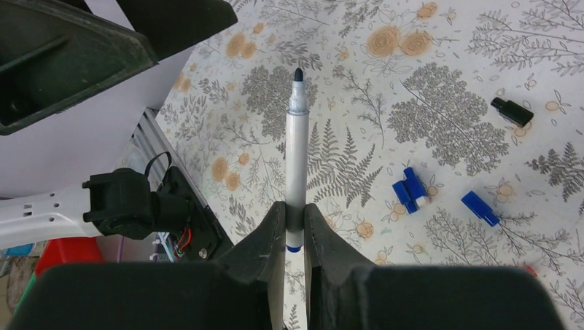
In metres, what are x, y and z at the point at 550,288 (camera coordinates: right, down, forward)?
(0.201, 0.096, 0.237)

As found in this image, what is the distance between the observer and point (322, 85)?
415mm

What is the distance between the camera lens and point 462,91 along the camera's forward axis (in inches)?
12.08

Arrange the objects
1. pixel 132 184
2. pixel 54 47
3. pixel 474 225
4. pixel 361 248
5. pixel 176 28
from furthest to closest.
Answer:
pixel 132 184 > pixel 361 248 > pixel 474 225 > pixel 176 28 > pixel 54 47

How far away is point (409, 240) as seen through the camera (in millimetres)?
308

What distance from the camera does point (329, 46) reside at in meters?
0.422

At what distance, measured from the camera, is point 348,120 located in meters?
0.380

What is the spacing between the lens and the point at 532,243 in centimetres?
24.9

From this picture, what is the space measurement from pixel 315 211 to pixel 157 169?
56.5 centimetres

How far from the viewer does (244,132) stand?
489 mm

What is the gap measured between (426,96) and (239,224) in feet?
0.972

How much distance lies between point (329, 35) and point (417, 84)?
151mm

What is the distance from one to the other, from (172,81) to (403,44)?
532 mm

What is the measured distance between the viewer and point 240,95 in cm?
51.5

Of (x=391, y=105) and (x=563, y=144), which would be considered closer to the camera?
(x=563, y=144)

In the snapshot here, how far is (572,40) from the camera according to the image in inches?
10.30

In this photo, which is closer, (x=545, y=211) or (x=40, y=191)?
(x=545, y=211)

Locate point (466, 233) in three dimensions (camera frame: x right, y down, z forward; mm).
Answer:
(158, 62, 279)

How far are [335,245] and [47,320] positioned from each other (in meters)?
0.070

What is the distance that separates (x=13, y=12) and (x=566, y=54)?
0.371 meters

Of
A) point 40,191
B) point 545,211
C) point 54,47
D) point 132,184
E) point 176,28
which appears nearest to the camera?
point 54,47

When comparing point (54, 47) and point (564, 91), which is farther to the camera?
point (564, 91)

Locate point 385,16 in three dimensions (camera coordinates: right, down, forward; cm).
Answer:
(11.2, -17.9, 37.8)
